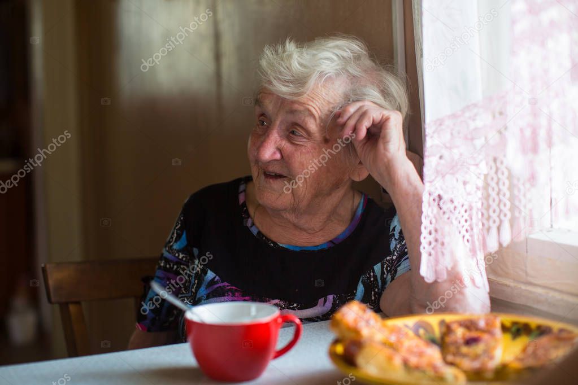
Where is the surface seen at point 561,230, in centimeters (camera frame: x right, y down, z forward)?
(39, 5, 90)

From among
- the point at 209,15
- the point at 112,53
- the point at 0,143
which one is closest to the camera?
the point at 209,15

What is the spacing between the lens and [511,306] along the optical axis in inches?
41.8

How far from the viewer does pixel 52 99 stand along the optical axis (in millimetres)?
2938

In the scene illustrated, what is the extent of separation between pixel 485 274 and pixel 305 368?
0.39 m

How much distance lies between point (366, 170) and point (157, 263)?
22.6 inches

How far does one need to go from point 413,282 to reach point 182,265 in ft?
1.81

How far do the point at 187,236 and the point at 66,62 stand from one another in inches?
71.6

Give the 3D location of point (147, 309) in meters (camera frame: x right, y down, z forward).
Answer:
(-0.33, 0.27, 1.45)

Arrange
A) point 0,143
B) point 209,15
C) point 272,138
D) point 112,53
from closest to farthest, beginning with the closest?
point 272,138, point 209,15, point 112,53, point 0,143

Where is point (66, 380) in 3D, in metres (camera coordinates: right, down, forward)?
(-0.31, 0.26, 0.86)

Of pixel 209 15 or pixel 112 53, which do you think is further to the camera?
pixel 112 53

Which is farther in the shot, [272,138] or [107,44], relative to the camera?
[107,44]

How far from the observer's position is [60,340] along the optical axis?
311 centimetres

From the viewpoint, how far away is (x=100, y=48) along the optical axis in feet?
9.35

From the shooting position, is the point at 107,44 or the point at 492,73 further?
the point at 107,44

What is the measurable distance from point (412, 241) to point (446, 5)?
430 millimetres

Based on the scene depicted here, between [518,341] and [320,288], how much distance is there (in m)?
0.60

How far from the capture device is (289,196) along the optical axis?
1366 mm

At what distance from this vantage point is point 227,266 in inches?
55.3

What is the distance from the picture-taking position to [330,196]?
144 cm

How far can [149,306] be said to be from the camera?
1.44 m

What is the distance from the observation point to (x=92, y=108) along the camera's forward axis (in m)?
2.90
